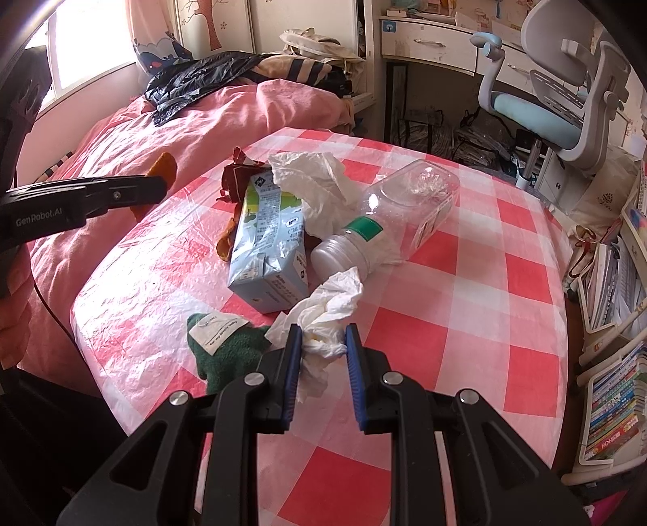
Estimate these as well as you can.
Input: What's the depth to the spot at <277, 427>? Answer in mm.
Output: 64
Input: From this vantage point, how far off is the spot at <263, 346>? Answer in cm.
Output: 14.8
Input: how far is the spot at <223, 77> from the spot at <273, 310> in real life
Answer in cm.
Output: 74.8
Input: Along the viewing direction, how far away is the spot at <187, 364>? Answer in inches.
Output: 6.1
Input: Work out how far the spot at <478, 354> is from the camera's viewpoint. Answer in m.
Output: 0.147
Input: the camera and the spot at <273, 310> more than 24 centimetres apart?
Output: no
